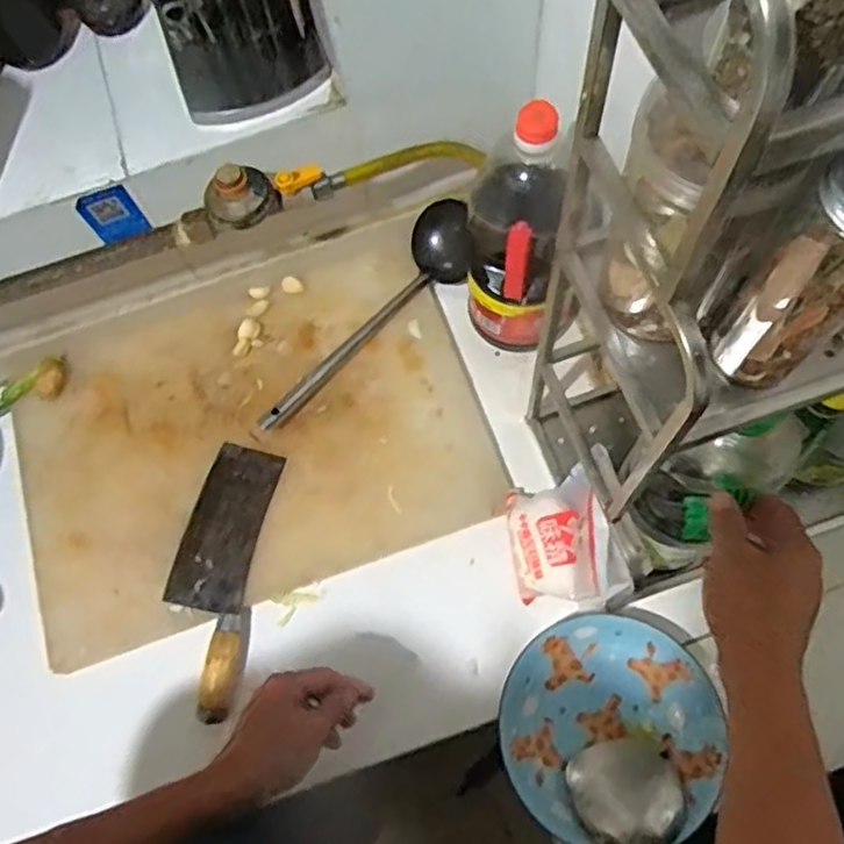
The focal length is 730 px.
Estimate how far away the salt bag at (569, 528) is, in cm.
66.8
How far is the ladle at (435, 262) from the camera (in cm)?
80.0
